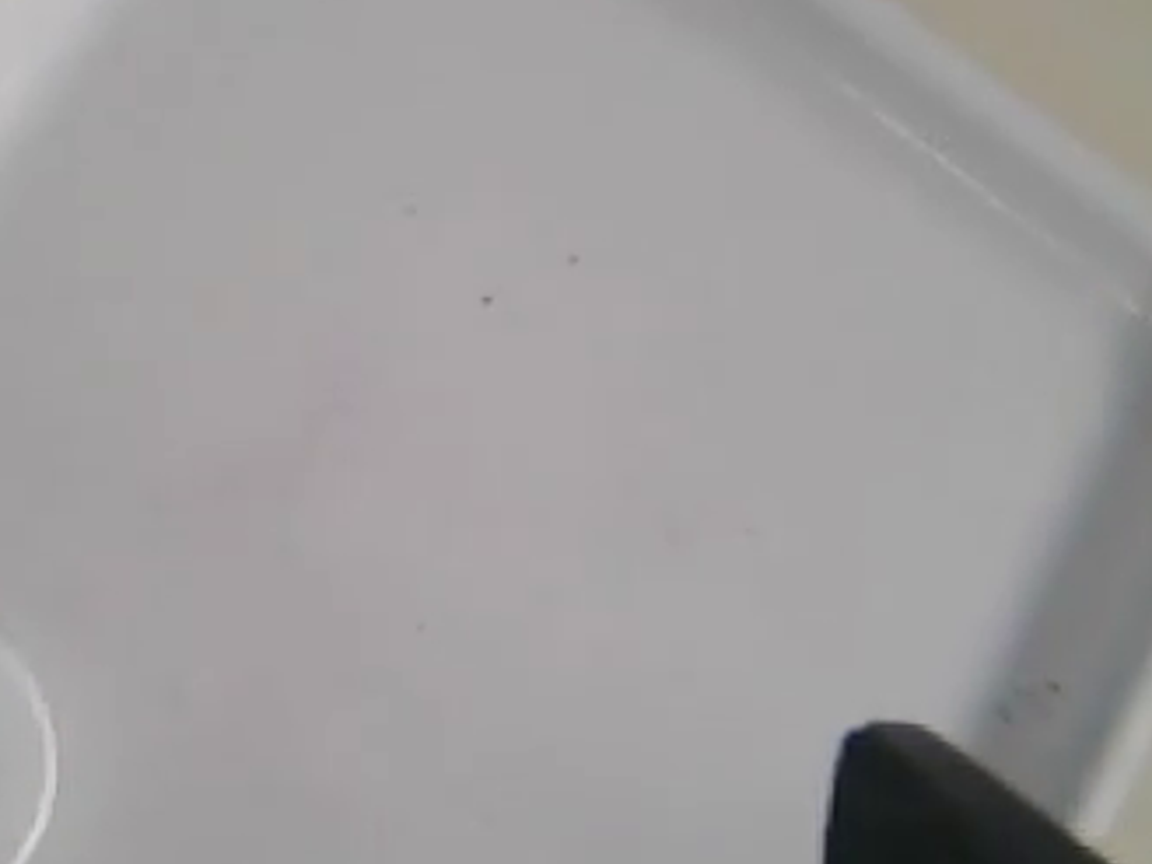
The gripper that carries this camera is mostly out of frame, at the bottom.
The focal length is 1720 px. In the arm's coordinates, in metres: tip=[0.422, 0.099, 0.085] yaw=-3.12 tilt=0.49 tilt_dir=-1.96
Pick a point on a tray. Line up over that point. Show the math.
Tray: at (481, 358)
Going straight down, the gripper lands at: (181, 705)
Gap right in the picture ≈ 0.041 m
Gap up in the picture ≈ 0.047 m
Picture right, in the arm's axes = (cos(yaw), sin(yaw)) = (cos(-3.12), sin(-3.12)) = (-1.000, -0.022)
Picture up, in the arm's axes = (-sin(yaw), cos(yaw)) = (0.022, -1.000)
Move = gap right × picture right + gap up × picture up = 0.041 × (-1.000, -0.022) + 0.047 × (0.022, -1.000) = (-0.040, -0.048) m
Target = tip + move = (0.422, 0.099) + (-0.040, -0.048) = (0.382, 0.051) m
Distance to move = √((-0.040)² + (-0.048)²) = 0.062 m
Lined up before the move (within 0.02 m)? 0.062 ≥ 0.02, so no
